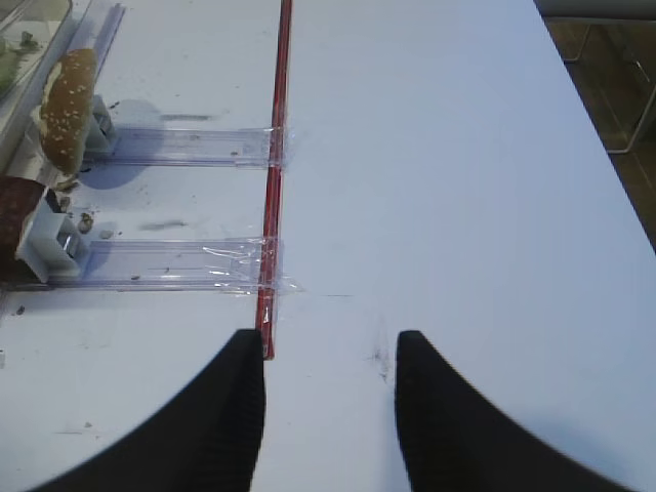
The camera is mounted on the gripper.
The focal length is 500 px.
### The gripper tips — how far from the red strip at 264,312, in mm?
Approximately 201 mm

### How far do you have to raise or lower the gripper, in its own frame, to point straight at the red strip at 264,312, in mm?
Down: 90 mm

